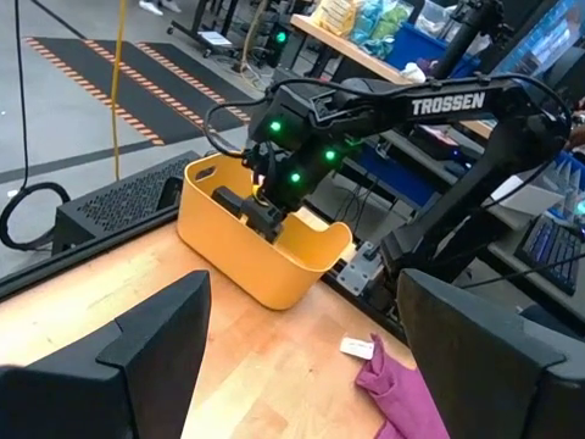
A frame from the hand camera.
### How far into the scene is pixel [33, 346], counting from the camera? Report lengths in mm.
~423 mm

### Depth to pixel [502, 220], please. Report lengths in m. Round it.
~1.07 m

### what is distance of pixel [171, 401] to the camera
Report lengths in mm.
~75 mm

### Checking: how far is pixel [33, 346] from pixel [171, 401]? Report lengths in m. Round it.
~0.45 m

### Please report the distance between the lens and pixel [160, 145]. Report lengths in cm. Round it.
~254 cm

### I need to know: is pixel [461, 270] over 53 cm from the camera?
yes

